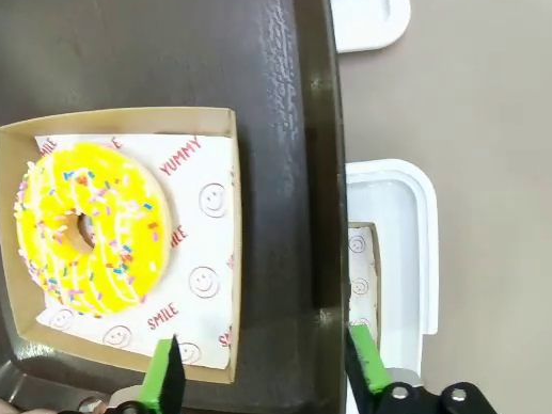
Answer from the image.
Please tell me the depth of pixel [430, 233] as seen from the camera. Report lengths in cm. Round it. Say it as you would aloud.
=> thirty-five centimetres
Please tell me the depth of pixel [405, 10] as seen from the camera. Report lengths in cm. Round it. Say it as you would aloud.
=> thirty-two centimetres
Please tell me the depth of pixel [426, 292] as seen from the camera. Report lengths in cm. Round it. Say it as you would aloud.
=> thirty-six centimetres
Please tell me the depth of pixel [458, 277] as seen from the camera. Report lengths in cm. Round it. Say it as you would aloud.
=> thirty-eight centimetres
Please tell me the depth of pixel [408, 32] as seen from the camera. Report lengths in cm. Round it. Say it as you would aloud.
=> thirty-five centimetres
